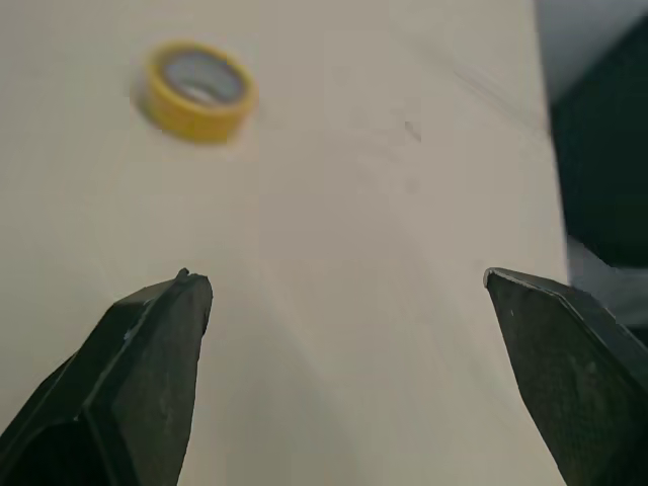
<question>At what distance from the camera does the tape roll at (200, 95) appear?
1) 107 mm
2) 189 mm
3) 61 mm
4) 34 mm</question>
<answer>2)</answer>
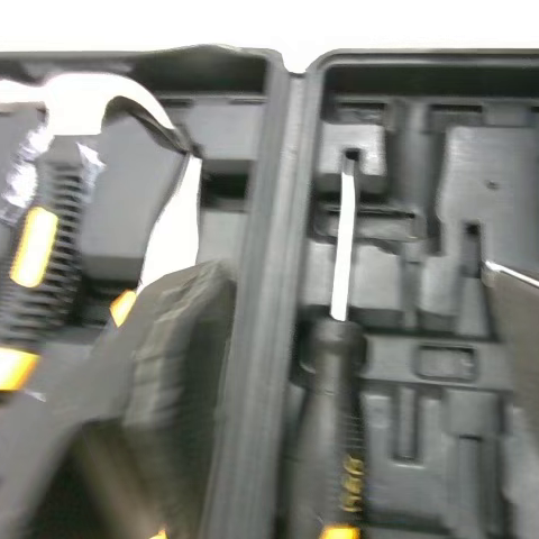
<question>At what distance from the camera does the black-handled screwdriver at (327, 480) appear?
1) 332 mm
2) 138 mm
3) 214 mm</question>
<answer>2)</answer>
